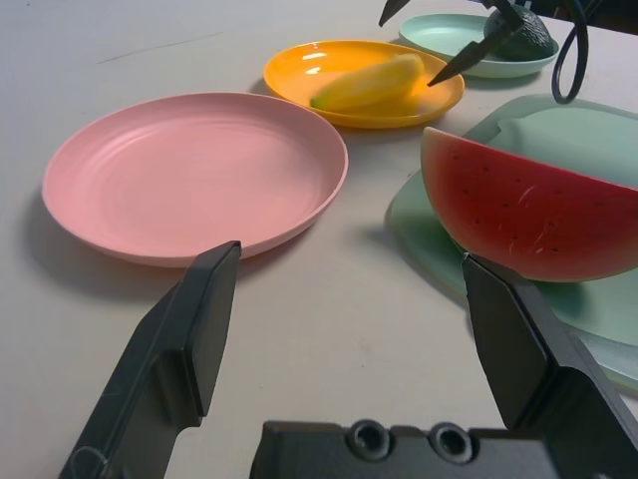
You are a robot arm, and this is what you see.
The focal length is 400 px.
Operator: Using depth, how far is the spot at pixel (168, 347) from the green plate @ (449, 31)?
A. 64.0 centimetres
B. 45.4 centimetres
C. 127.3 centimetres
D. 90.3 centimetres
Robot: A.
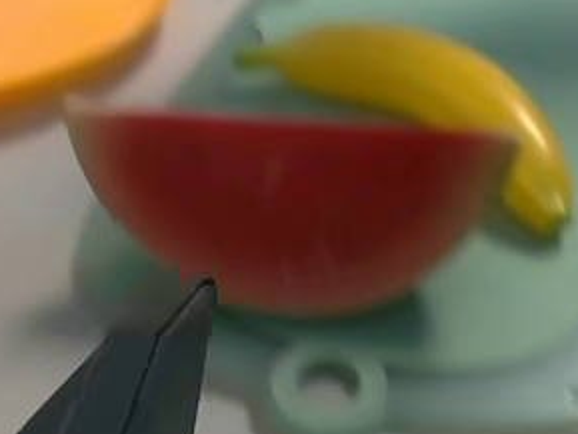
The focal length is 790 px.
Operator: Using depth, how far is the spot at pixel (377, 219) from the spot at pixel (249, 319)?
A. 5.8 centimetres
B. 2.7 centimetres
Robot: A.
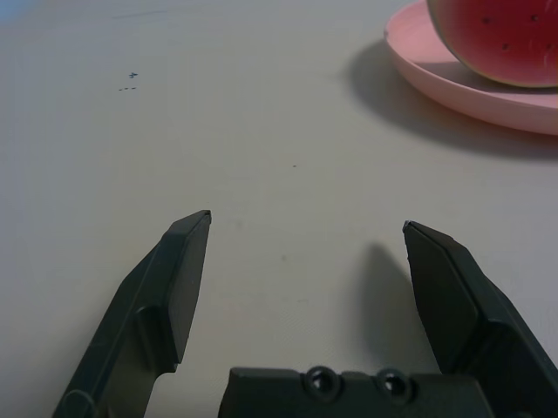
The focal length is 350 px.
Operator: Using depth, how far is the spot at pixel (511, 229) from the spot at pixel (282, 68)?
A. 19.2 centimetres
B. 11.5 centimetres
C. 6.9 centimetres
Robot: A.
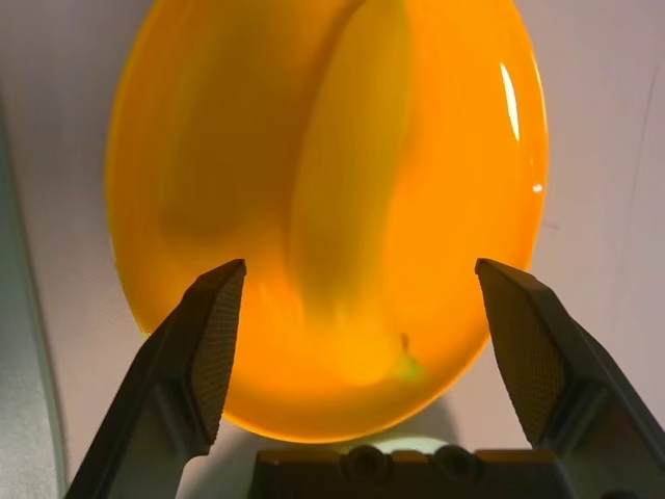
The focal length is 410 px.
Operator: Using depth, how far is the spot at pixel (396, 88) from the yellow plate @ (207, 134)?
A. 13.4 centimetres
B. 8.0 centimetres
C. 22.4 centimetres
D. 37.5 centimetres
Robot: B.
